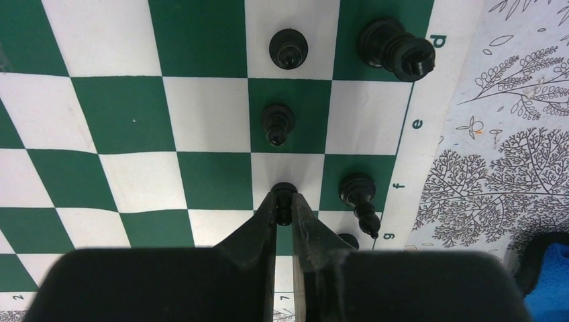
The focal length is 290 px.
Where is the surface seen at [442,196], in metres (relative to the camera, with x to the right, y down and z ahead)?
(0.088, 0.018, 0.163)

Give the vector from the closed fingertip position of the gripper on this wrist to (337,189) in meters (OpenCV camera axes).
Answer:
(0.028, -0.005, 0.009)

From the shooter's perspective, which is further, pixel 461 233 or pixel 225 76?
pixel 461 233

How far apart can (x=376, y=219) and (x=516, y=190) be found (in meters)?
0.088

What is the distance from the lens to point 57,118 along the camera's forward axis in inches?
5.25

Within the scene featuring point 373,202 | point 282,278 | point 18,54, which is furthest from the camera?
point 282,278

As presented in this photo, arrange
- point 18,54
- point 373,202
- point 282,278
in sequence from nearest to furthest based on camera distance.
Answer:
point 18,54, point 373,202, point 282,278

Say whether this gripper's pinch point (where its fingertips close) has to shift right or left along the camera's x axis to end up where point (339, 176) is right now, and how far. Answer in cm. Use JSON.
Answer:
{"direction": "right", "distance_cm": 2.9}

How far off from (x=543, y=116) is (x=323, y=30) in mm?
117

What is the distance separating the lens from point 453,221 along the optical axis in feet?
0.570

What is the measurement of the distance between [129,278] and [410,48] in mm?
92

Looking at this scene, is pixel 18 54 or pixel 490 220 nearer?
pixel 18 54

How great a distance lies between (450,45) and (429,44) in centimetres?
4.6

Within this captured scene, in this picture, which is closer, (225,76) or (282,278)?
(225,76)

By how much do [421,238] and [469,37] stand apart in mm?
117

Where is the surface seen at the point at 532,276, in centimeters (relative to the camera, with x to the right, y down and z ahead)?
(14.8, 6.8, 17.3)

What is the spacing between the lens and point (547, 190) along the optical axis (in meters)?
0.163

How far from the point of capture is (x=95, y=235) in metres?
0.171

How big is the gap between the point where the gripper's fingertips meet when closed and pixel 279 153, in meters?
0.024

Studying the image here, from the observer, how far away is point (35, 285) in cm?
19.4

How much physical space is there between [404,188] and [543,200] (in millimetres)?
86

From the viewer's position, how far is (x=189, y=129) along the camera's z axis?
5.43 inches

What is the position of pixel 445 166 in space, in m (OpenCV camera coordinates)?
(0.085, 0.001, 0.154)

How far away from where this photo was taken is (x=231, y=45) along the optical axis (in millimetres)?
119

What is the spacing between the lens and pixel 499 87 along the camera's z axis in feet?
0.432

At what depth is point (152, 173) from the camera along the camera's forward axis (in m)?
0.149

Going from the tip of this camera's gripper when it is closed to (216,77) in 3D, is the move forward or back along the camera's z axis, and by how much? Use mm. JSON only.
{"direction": "back", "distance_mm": 24}
